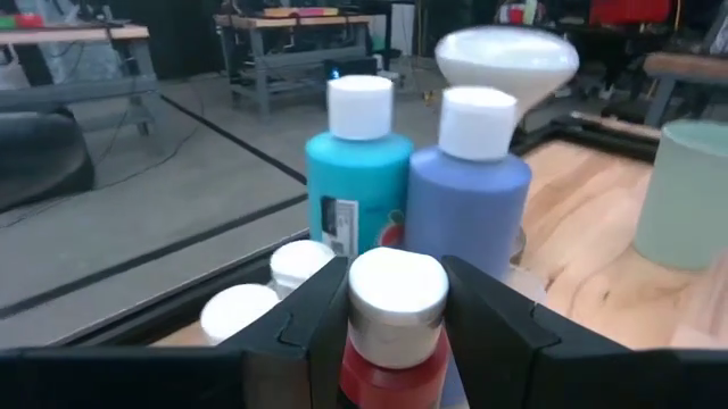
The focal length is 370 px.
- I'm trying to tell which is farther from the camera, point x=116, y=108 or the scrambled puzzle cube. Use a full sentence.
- I don't see the scrambled puzzle cube anywhere in the frame.
- Point to the teal bottle, then give the depth in cm.
- x=360, y=186, 15.3 cm
- At what distance from the camera does point x=112, y=59 appear, in cm? Use a full sentence.
- Judging by eye, point x=112, y=59 is 254.7 cm from the camera.
- Taking point x=669, y=276 as the reference, how far behind it is point x=96, y=217 in depth, in cm? Use a full sentence.
- The depth of point x=96, y=217 exceeds that of point x=669, y=276 by 164.2 cm.
